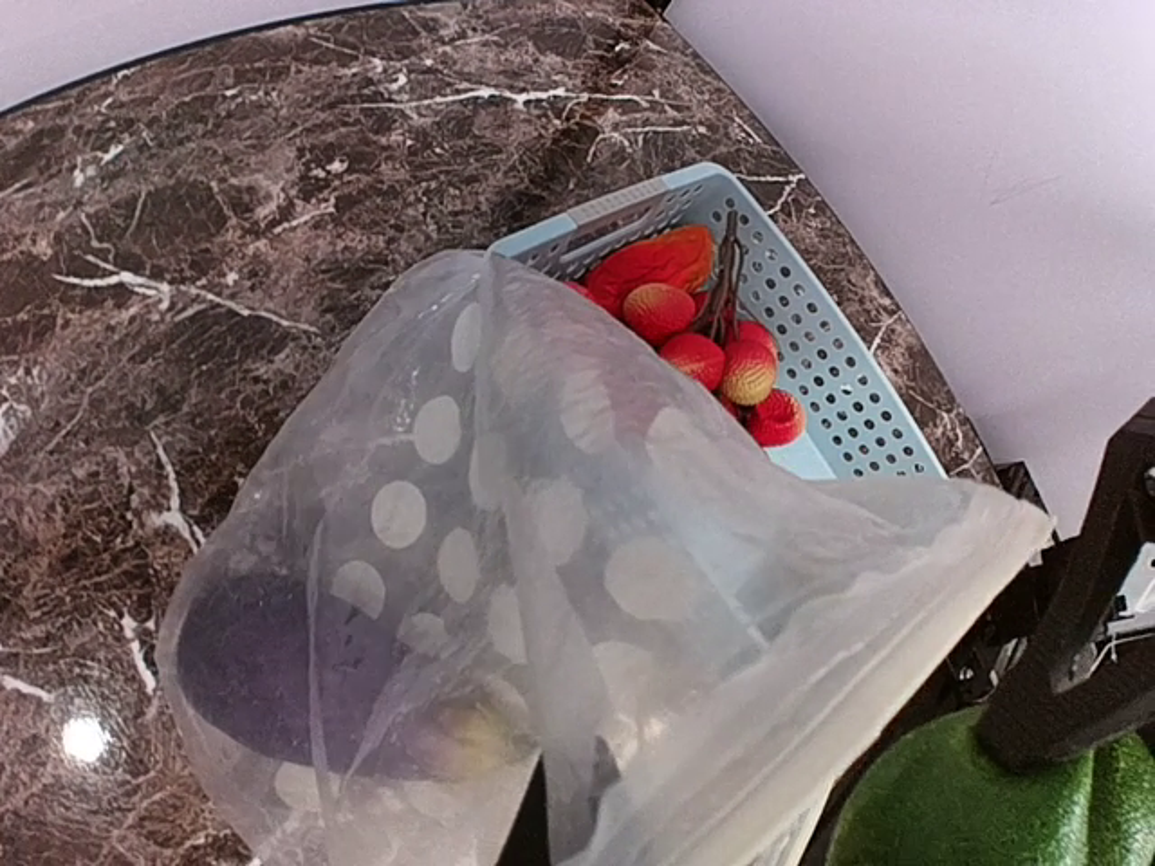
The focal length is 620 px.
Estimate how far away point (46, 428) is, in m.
0.243
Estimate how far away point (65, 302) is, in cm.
26.5
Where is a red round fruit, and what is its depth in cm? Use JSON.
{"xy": [692, 352], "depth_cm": 32.2}
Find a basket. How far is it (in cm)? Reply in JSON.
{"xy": [863, 433], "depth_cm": 39.8}
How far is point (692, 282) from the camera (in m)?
0.383
